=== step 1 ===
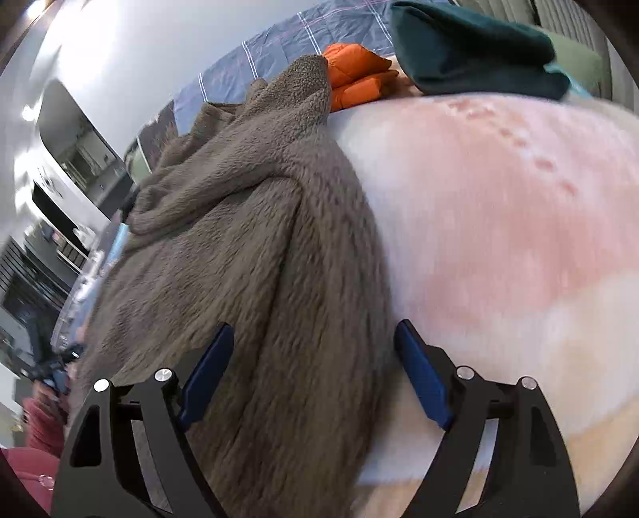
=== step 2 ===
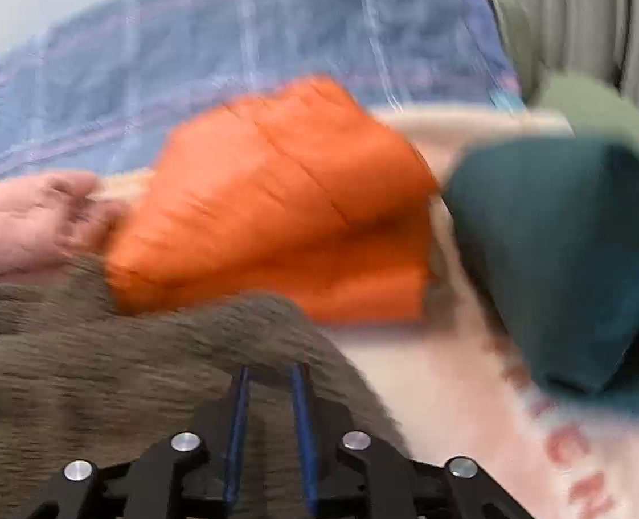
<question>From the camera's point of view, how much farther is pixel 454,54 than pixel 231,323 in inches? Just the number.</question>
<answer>22.8</answer>
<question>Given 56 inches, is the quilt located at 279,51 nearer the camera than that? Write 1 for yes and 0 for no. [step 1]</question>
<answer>1</answer>
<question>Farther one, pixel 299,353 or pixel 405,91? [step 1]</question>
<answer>pixel 405,91</answer>
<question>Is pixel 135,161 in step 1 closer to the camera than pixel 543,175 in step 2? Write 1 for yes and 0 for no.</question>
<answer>0</answer>
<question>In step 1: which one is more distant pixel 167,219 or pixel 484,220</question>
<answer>pixel 167,219</answer>
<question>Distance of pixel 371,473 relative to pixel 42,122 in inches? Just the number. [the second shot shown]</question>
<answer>43.2</answer>
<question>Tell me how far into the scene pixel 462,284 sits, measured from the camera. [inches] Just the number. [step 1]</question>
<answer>3.9</answer>
